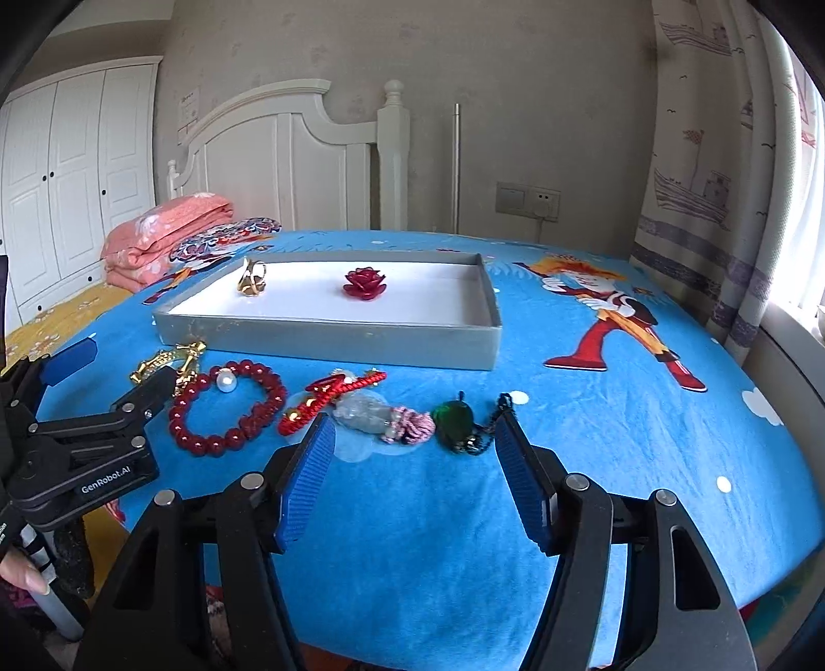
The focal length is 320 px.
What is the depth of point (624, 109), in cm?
52.6
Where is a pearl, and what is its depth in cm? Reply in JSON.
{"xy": [227, 381], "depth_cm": 17.9}
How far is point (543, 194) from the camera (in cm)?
74.5
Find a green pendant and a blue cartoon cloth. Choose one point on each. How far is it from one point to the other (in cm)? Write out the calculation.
Green pendant: at (454, 415), depth ≈ 16.2 cm
Blue cartoon cloth: at (413, 564), depth ≈ 9.8 cm
Offset in the image plane ≈ 5.0 cm
Depth offset = 16.2 - 9.8 = 6.4 cm
Straight-line distance = √(offset in the image plane² + depth offset²) = √(5.0² + 6.4²) = 8.1 cm
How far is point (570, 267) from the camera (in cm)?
42.6
